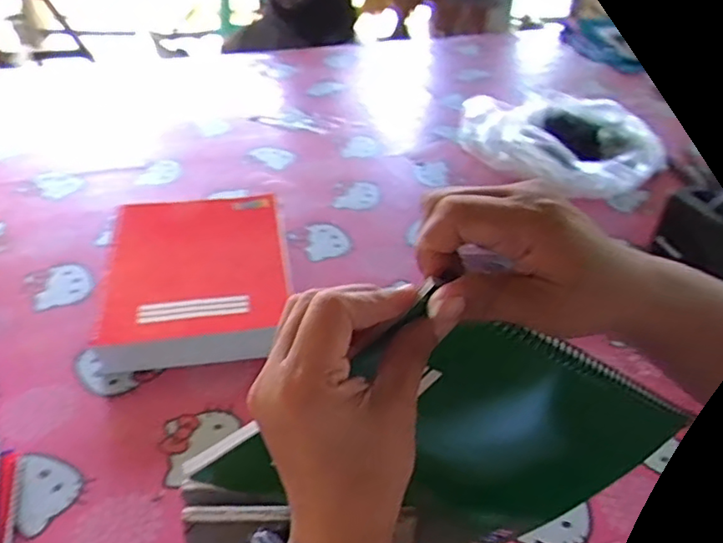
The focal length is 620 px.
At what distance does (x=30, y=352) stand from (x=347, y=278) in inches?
13.97

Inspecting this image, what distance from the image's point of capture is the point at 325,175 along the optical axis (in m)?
0.951

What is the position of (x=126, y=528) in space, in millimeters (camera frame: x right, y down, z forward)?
(-190, 208, 501)

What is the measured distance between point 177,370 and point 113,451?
0.100 m

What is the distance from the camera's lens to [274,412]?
0.238 metres

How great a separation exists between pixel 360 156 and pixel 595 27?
79.8 centimetres

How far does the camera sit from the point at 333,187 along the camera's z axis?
0.921 metres

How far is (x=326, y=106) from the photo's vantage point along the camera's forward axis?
1151mm

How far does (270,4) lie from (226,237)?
1.261 m

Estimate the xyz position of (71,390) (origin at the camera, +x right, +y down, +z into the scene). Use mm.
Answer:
(-282, 116, 603)

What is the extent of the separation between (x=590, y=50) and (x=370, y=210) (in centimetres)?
84.6

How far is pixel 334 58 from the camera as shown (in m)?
1.346

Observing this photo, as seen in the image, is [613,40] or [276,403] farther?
[613,40]

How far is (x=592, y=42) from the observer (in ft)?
4.656

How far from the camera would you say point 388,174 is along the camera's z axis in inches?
37.22

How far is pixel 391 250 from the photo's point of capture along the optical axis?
2.665 feet

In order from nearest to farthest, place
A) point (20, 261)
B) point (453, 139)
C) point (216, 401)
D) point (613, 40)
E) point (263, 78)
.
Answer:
1. point (216, 401)
2. point (20, 261)
3. point (453, 139)
4. point (263, 78)
5. point (613, 40)

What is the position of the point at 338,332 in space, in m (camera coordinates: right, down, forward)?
(-0.009, 0.024, 0.238)

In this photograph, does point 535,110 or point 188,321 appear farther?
point 535,110

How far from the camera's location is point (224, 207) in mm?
797

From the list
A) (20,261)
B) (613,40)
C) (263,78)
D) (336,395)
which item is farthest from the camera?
(613,40)

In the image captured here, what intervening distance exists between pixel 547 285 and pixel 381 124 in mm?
885

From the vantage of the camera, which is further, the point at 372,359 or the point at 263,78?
the point at 263,78
